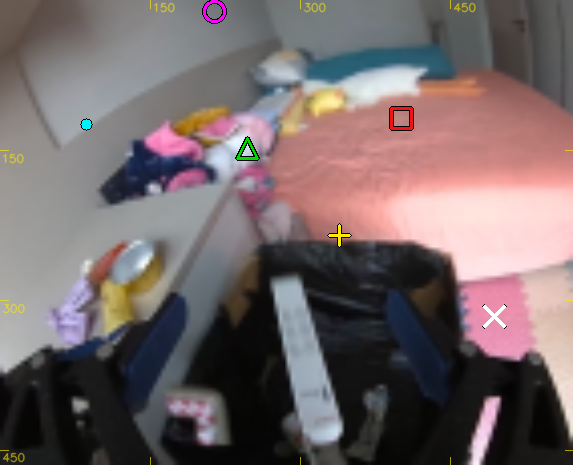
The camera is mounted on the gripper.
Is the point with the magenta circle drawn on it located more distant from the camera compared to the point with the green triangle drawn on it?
Yep
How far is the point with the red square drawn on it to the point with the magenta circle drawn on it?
1296 millimetres
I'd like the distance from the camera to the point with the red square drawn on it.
1084 millimetres
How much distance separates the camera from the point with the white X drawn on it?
753 millimetres
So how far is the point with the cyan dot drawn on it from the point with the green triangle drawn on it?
573 millimetres
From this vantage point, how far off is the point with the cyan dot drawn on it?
589 millimetres
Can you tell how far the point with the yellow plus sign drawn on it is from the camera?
850 millimetres
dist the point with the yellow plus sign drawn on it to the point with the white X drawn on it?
700 millimetres
